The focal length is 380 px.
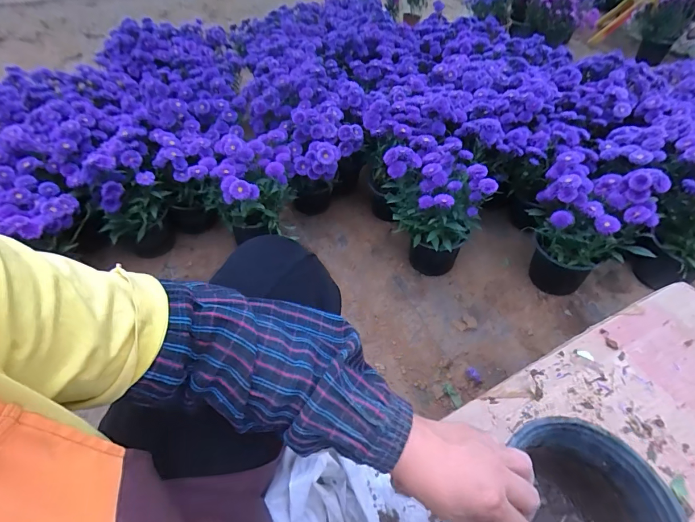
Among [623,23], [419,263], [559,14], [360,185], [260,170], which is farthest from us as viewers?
[623,23]

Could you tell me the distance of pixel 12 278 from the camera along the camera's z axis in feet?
0.67

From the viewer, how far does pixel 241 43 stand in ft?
5.19

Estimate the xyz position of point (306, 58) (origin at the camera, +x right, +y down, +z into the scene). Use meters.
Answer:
(-0.140, -0.684, 1.278)

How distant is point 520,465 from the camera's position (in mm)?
347

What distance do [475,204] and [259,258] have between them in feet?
1.78

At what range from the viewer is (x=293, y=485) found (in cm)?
44.1

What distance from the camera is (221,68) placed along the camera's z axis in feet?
4.11

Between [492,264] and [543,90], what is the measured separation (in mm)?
487

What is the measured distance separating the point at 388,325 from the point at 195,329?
0.65 meters

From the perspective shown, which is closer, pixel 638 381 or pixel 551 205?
pixel 638 381

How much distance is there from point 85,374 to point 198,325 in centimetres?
9.1

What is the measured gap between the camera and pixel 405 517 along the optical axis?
47.6 centimetres

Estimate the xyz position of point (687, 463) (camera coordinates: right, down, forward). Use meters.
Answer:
(0.431, 0.256, 0.490)

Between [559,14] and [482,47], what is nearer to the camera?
[482,47]

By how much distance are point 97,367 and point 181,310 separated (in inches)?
2.77

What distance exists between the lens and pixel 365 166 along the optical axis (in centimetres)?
118.9

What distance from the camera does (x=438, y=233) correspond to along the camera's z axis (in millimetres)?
871

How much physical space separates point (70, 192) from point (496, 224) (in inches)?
45.90

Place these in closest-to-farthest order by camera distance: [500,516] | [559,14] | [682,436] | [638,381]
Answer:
[500,516]
[682,436]
[638,381]
[559,14]

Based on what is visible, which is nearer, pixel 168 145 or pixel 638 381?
pixel 638 381

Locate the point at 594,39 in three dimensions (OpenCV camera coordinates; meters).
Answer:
(1.457, -1.305, 2.246)

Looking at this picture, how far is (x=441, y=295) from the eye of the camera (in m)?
0.98
